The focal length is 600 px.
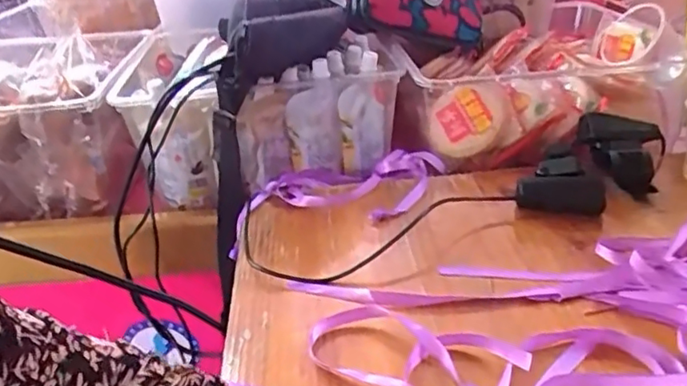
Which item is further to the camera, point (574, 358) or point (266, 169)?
point (266, 169)

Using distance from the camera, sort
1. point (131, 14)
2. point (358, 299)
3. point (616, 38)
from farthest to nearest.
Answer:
point (131, 14) > point (616, 38) > point (358, 299)

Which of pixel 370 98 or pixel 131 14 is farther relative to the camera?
pixel 131 14

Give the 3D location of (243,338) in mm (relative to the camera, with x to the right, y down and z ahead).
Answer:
(-70, 102, 422)

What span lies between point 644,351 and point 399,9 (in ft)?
1.617

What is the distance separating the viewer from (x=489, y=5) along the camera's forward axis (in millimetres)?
841

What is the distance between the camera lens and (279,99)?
2.014ft

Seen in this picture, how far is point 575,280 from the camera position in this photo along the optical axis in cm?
44.0

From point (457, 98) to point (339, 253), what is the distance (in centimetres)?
24.3

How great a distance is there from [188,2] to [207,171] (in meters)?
0.340

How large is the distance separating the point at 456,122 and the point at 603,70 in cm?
16.3

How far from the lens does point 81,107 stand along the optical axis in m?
0.577

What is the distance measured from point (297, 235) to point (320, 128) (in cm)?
15.0

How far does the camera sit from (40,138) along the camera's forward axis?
0.608 meters

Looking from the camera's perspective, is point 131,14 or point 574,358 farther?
point 131,14

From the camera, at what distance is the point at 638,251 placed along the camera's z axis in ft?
1.486

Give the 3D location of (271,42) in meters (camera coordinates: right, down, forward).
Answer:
(-0.075, -0.156, 0.621)

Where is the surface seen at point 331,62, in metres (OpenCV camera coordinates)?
(-0.013, -0.138, 0.637)

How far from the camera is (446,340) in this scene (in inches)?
15.19

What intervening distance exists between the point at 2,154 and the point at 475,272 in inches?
19.50

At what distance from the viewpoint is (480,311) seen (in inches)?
16.80

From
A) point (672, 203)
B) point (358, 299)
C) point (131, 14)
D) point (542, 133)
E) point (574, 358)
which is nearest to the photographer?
point (574, 358)

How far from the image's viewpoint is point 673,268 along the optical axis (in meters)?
0.437
